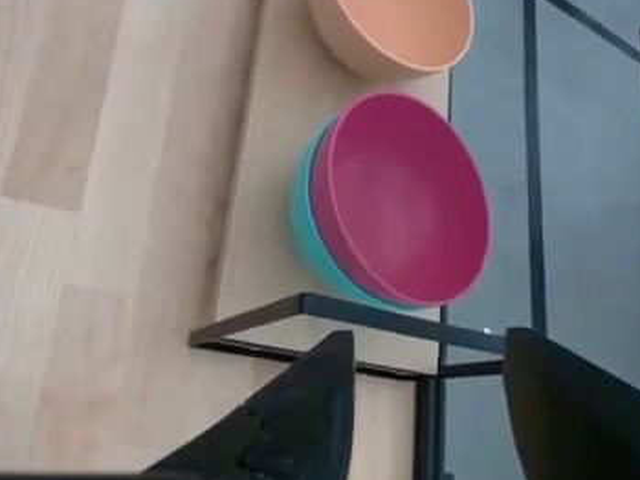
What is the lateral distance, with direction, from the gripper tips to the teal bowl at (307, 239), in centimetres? Taken left-right from the claw, the teal bowl at (307, 239) is located 5.2 centimetres left.
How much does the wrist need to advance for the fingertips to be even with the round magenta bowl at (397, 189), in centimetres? The axial distance from the jaws to the round magenta bowl at (397, 189) is 34.4 centimetres.
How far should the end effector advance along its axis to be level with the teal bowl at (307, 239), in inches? The fingertips would draw even with the teal bowl at (307, 239) after a forward move of 10.7 inches.
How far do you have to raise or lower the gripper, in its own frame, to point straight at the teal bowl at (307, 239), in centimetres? The up/down offset of the teal bowl at (307, 239) from the tool axis, in the tool frame, is 7.4 centimetres down.
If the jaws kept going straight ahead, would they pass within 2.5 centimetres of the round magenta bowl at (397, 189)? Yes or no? No
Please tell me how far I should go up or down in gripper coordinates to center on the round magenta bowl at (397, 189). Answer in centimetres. In gripper coordinates, the vertical correction needed to align with the round magenta bowl at (397, 189) is 5.9 centimetres down.
